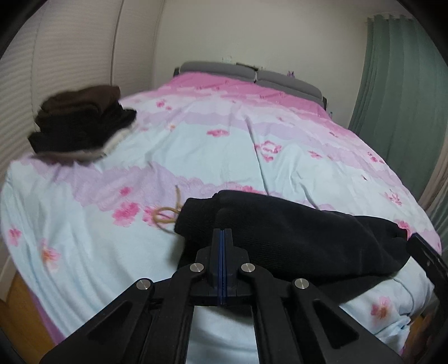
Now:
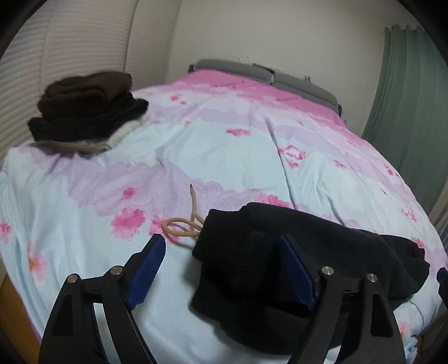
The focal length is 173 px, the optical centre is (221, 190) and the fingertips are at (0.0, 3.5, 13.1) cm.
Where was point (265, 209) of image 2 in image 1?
[235, 194]
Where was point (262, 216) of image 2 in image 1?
[232, 200]
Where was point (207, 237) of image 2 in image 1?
[185, 219]
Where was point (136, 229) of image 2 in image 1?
[132, 218]
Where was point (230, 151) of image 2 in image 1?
[210, 151]
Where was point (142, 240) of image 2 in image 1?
[138, 225]
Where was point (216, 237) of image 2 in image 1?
[192, 218]
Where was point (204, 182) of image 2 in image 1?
[187, 179]
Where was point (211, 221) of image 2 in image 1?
[188, 207]
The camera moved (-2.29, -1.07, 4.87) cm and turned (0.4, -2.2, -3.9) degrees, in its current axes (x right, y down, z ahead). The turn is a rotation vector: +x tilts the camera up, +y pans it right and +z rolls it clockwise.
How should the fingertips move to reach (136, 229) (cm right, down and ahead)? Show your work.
Match in image 1: (132, 218)
Lens distortion: too large to triangulate
Estimated depth ≈ 16.9 cm
Right of the camera ≈ -9.3 cm
Down from the camera ≈ 4.3 cm
From the fingertips = (right, down, depth) - fingertips = (-9.3, 4.3, 16.9) - (0.0, 3.5, 13.1) = (-9.3, 0.8, 3.8) cm
Between the fingers? no
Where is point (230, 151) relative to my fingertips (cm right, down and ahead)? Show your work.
Match in image 1: (210, 151)
Lens distortion: too large to triangulate
Estimated depth ≈ 34.9 cm
Right of the camera = (x - centre x) * depth / focal length = (230 - 221) * 34.9 / 173 = 1.8 cm
Down from the camera = (y - centre y) * depth / focal length = (151 - 190) * 34.9 / 173 = -7.9 cm
From the fingertips = (right, down, depth) - fingertips = (1.8, -7.9, 34.9) - (0.0, 3.5, 13.1) = (1.8, -11.4, 21.8) cm
Between the fingers? no
